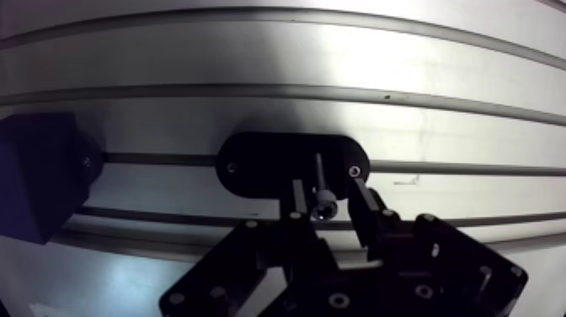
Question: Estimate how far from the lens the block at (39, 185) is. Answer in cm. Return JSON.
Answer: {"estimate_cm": 17.2}

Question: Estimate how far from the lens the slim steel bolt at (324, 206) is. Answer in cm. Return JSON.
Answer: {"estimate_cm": 17.7}

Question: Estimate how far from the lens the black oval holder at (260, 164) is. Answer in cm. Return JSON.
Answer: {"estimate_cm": 21.3}

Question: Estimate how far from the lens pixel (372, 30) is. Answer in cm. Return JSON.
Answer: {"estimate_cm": 18.8}

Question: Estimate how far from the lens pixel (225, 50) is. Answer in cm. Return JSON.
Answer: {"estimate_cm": 19.6}

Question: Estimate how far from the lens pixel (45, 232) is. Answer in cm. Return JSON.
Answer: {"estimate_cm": 17.7}

